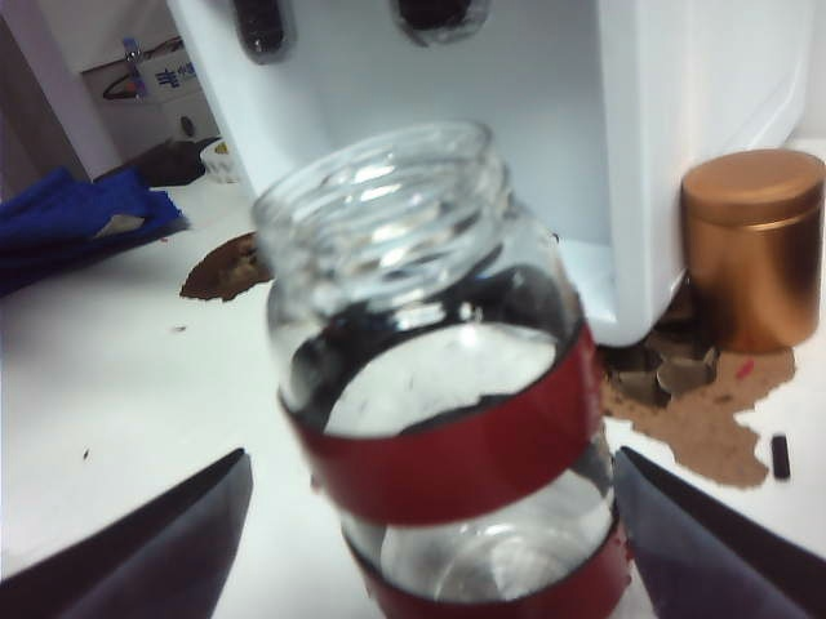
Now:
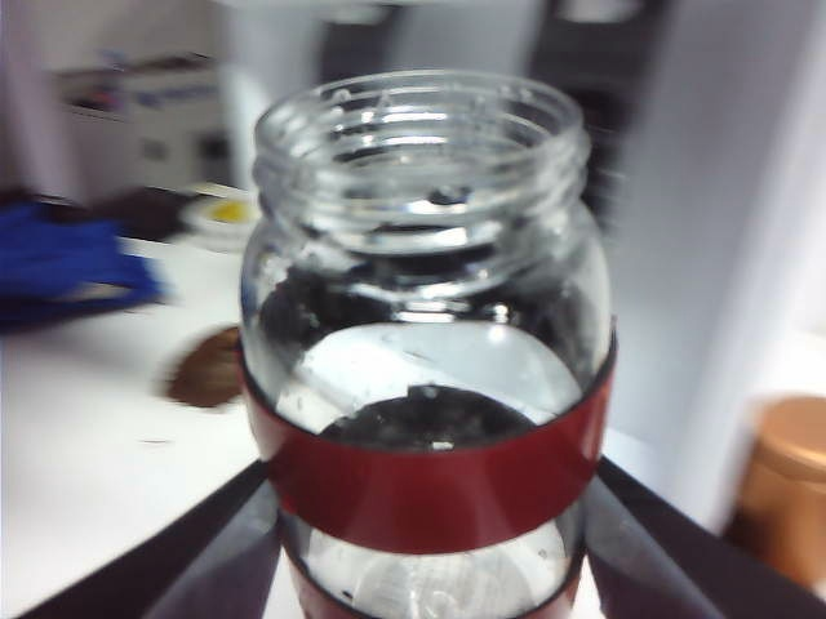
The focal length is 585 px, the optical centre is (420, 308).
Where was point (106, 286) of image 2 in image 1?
[137, 219]
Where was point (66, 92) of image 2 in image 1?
[91, 86]
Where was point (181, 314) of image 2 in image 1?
[201, 234]
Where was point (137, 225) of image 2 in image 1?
[158, 172]
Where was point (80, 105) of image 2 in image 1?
[109, 96]
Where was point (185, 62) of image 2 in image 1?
hidden
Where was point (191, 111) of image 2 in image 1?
hidden
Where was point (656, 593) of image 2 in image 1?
on the gripper
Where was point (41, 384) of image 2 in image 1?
[87, 304]
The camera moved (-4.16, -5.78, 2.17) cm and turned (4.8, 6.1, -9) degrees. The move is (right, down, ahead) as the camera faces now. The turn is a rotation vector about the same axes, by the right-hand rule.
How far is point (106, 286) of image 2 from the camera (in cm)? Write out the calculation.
Same point in image 1: (137, 219)
Lens distortion: small
Without the rotation = (137, 219) rotated by (-4.8, -6.1, 9) degrees = (75, 215)
Shift in y = 215 - 286 = -71 px
Pixels from centre = 215 - 308 = -93 px
Depth = (focal length * move down - pixels from centre * move ahead) / shift = (585 * (-5.78) - (-93) * 2.17) / (-71) = (-3381.3 - (-201.81)) / (-71) = -3179.49 / (-71) = 44.8 cm
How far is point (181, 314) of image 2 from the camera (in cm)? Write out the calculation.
Same point in image 1: (201, 234)
Lens distortion: small
Without the rotation = (201, 234) rotated by (-4.8, -6.1, 9) degrees = (141, 242)
Shift in y = 242 - 314 = -72 px
Pixels from centre = 242 - 308 = -66 px
Depth = (focal length * move down - pixels from centre * move ahead) / shift = (585 * (-5.78) - (-66) * 2.17) / (-72) = (-3381.3 - (-143.22)) / (-72) = -3238.08 / (-72) = 45.0 cm
